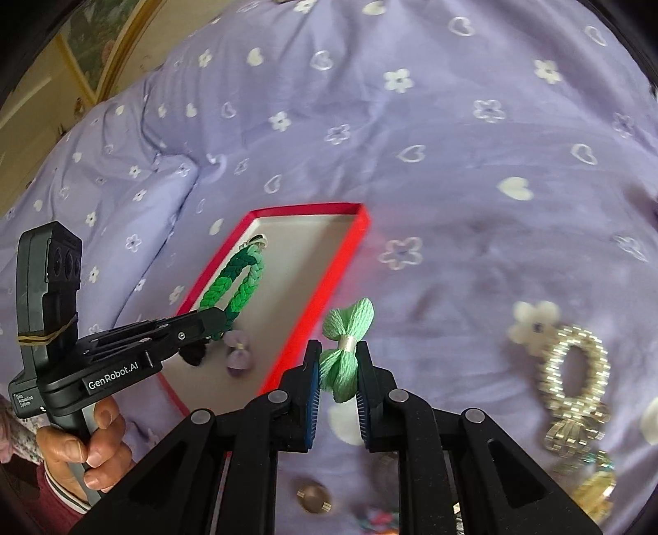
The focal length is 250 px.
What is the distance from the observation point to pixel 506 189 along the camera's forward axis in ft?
0.67

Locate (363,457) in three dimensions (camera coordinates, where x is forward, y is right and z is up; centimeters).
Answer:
(13.7, 2.0, -11.5)

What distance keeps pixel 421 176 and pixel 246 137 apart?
404 millimetres

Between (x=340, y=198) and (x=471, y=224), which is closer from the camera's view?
(x=471, y=224)

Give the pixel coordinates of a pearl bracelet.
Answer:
(574,366)

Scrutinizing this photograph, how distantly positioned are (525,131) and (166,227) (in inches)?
30.69

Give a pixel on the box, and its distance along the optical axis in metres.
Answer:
(325, 284), 0.229 metres

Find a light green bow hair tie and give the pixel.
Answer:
[346, 342]

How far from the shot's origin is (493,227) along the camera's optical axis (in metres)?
0.19

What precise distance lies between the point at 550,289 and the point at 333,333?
0.16 metres

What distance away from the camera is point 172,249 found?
51.2cm

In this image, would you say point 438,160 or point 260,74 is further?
point 260,74

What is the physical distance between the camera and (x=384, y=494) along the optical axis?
114 millimetres

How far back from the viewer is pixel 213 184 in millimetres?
537

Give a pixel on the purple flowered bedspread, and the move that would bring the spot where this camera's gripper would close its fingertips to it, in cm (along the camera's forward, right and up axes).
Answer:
[473, 165], offset (10.8, 16.0, 17.1)

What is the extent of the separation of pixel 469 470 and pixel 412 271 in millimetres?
186

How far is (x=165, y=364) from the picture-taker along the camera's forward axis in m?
0.29

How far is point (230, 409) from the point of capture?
0.21 meters

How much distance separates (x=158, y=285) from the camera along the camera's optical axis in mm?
447

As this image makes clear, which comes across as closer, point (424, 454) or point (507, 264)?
point (424, 454)

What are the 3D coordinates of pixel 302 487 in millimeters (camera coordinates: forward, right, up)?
(134, -22, -143)
